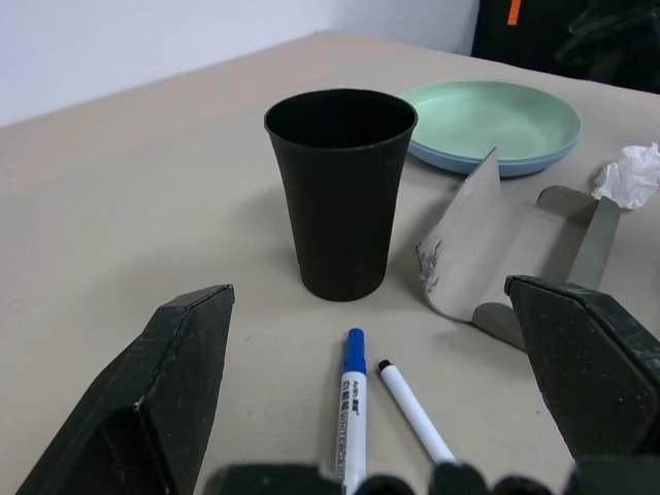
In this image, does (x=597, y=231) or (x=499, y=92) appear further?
(x=499, y=92)

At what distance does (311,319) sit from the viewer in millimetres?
257

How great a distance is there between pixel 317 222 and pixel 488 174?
0.166 meters

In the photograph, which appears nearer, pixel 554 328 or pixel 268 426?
pixel 554 328

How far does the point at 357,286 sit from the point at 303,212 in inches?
2.37

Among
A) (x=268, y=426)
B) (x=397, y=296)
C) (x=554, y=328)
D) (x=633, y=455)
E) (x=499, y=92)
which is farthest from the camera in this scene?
(x=499, y=92)

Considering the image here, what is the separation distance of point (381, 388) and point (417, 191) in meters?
0.205

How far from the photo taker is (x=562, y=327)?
80 mm

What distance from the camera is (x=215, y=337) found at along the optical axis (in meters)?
0.088

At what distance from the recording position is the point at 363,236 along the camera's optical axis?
0.785 feet

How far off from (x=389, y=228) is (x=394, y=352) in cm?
7.5

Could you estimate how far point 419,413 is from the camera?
0.196m

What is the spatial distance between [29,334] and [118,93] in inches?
18.18

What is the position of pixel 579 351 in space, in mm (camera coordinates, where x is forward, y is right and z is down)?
(75, 46, 19)

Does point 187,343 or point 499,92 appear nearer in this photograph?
point 187,343

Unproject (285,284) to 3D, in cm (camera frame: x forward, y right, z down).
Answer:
(28.1, -3.1, 2.3)

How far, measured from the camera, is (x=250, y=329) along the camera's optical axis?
9.89 inches

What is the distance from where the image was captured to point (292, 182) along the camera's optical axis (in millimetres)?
225

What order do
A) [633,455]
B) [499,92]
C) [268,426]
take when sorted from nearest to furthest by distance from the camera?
1. [633,455]
2. [268,426]
3. [499,92]

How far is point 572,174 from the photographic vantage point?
373 millimetres

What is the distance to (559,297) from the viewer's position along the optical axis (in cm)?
8.1

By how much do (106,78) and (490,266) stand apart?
585 mm

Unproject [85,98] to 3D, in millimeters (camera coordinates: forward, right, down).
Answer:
(570, -347, -215)
